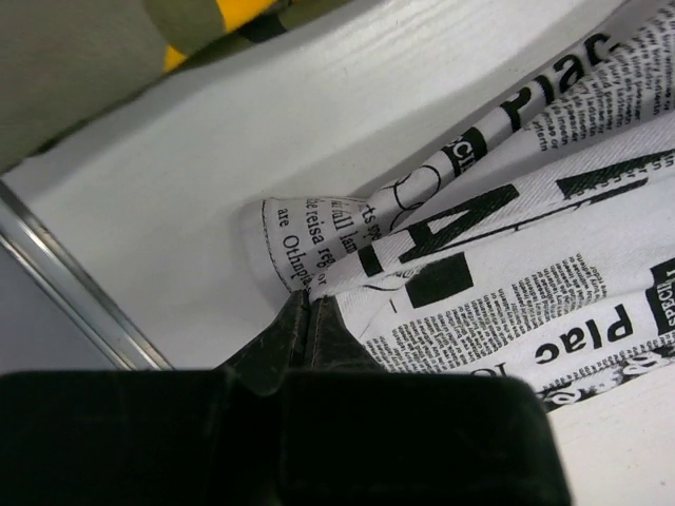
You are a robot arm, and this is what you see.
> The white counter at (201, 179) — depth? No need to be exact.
approximately 7 in
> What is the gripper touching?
The gripper is touching a white cloth with black newspaper-style print.
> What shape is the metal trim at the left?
It is a long, straight, narrow strip.
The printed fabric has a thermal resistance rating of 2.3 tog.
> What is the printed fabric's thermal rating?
2.3 tog
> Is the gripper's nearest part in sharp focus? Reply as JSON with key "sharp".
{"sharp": false}
